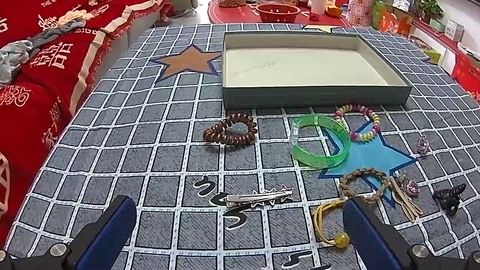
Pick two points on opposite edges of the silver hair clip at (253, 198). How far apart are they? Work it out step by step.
Actual size ≈ 6.3 cm
Edge pixels: (226, 203), (292, 192)
Apparent size = √((292 - 226)² + (203 - 192)²) = 67 px
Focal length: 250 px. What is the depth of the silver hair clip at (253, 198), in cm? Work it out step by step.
Distance = focal length · actual size / apparent size = 250 · 6.3 / 67 = 23.5 cm
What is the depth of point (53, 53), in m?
0.832
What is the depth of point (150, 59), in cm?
46.4
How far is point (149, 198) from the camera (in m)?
0.224
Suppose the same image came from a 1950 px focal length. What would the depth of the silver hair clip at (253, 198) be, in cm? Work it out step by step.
Distance = focal length · actual size / apparent size = 1950 · 6.3 / 67 = 183.4 cm
